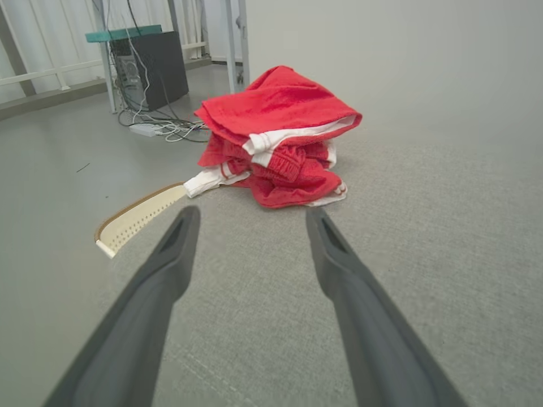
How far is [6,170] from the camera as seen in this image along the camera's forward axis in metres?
1.173

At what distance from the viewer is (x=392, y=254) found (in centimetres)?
23.4

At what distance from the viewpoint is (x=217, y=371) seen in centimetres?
18.4

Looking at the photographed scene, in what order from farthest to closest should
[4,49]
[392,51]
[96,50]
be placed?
[96,50] > [4,49] > [392,51]

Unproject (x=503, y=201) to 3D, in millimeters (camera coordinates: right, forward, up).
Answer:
(231, 275, 2)

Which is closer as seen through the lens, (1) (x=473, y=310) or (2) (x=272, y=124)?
(1) (x=473, y=310)

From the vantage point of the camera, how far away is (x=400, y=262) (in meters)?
0.228

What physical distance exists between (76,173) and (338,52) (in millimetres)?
1126

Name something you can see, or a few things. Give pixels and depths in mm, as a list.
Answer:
- dark box (158, 68): 1576 mm

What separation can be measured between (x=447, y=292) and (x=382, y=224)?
7.8 cm

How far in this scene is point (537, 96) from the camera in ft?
1.876

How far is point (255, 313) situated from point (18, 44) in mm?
2437

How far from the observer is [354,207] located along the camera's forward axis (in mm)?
285

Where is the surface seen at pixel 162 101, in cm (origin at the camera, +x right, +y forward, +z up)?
(-68.6, 170.2, 64.8)

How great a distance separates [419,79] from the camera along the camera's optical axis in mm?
672

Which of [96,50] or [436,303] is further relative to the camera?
[96,50]

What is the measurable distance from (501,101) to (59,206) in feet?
4.381

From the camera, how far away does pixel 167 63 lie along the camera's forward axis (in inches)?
63.90
